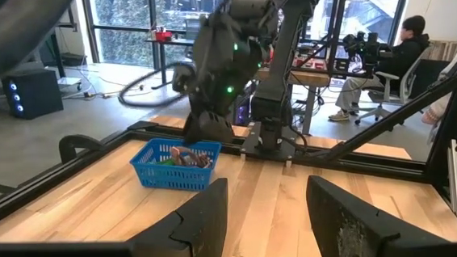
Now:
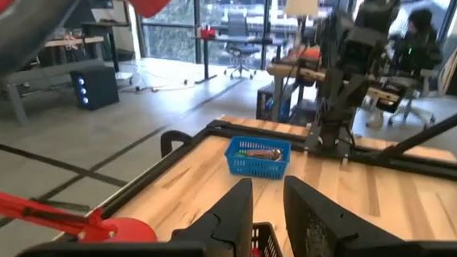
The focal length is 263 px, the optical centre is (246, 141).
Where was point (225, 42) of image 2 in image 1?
[183, 45]
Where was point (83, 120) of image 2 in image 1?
[16, 130]
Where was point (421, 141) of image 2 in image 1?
[370, 137]
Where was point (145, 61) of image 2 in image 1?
[99, 66]
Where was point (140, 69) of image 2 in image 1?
[90, 75]
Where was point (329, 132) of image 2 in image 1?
[269, 131]
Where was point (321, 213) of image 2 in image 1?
on the gripper
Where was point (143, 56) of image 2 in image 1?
[96, 61]
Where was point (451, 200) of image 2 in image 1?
[407, 203]
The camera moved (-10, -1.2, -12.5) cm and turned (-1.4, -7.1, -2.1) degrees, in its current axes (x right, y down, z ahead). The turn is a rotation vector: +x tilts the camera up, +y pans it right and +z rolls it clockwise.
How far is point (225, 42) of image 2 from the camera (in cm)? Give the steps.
In image 1: (183, 45)
Lens distortion: small
With the camera's turn undone = (183, 45) rotated by (1.4, 7.1, 2.1) degrees = (220, 38)
Parallax in x = 220 - 225 = -5 px, too small to triangulate
Depth ≈ 478.7 cm
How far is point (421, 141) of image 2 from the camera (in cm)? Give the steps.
In image 1: (370, 137)
Lens distortion: small
With the camera's turn undone = (370, 137) rotated by (1.4, 7.1, 2.1) degrees = (413, 136)
Parallax in x = 413 - 421 = -8 px, too small to triangulate
Depth ≈ 63.3 cm
